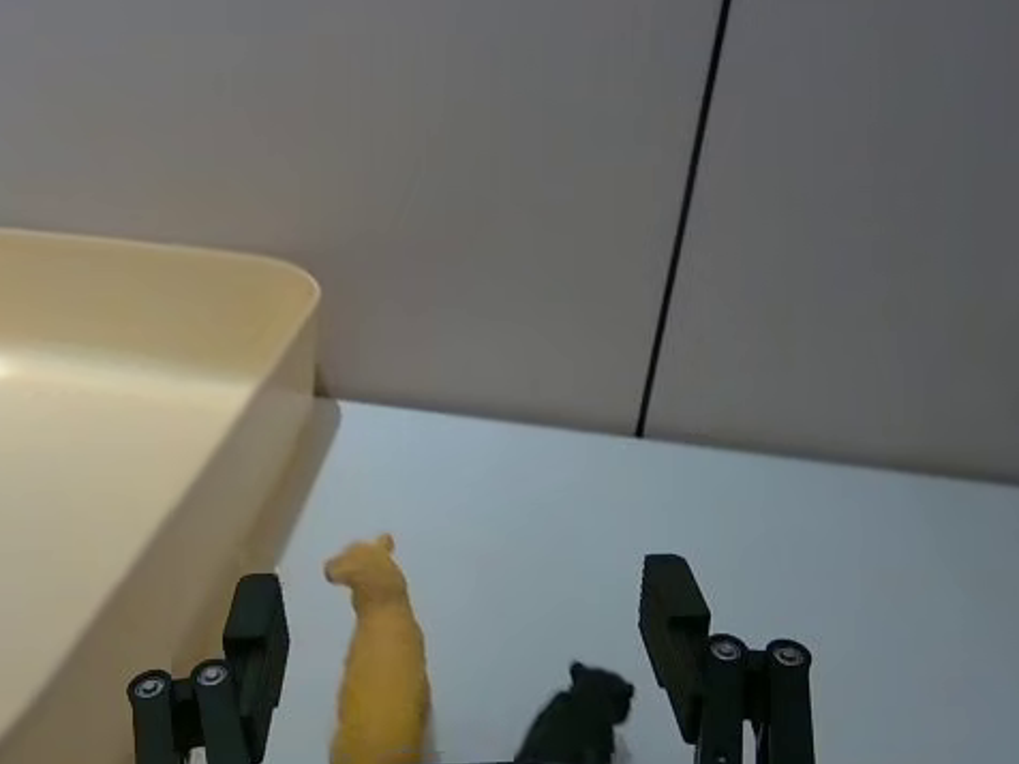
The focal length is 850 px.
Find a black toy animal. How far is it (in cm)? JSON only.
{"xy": [581, 717], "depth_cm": 30.7}
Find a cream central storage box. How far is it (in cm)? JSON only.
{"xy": [189, 304], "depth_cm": 46.3}
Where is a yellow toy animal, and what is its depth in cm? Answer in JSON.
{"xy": [379, 660], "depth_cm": 25.7}
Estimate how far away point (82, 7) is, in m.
0.40
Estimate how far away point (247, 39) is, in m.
0.39
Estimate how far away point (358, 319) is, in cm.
46.6
